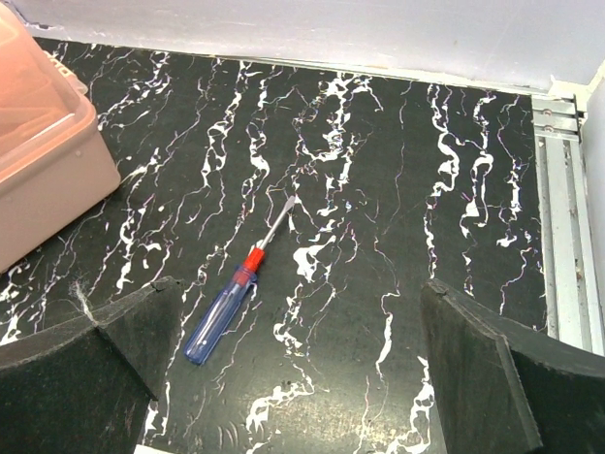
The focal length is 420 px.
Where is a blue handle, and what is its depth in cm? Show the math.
Location: (200, 344)
Edge pixels: (191, 360), (248, 270)
Apparent size = √((248 - 191)² + (360 - 270)²) = 107 px
Physical size ≈ 9.5 cm
Depth = focal length · physical size / apparent size = 420 · 9.5 / 107 = 37.3 cm
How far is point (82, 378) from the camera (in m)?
0.087
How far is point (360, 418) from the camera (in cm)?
35.2
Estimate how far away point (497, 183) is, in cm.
47.2
